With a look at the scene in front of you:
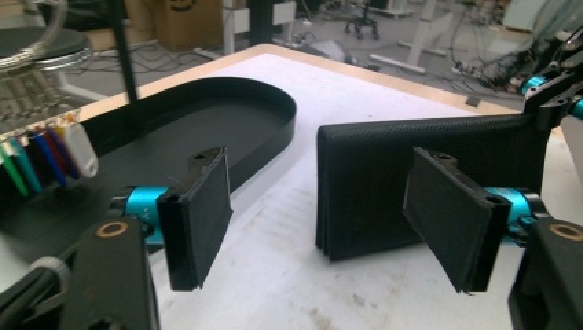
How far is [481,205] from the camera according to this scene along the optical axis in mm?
70

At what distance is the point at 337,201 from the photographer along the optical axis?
0.199m

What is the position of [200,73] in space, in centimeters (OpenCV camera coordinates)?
(-15.9, -15.8, 52.2)

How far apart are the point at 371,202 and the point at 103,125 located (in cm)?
26.6

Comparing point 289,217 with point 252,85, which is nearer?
point 289,217

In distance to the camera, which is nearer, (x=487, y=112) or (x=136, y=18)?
(x=487, y=112)

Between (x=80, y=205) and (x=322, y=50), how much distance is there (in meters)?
1.871

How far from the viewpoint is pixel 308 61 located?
617mm

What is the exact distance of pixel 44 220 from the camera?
0.220 meters

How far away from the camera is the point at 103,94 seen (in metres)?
1.702

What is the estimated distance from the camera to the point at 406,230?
0.720 ft

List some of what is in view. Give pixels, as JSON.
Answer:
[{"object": "key ring", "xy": [41, 138]}]

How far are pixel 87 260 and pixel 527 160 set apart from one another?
28.3cm

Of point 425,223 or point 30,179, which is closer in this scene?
point 425,223

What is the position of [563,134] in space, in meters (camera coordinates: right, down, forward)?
(0.393, -0.042, 0.426)

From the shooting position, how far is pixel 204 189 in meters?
0.082

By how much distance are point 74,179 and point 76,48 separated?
83.1 centimetres

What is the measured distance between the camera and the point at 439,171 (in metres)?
0.089
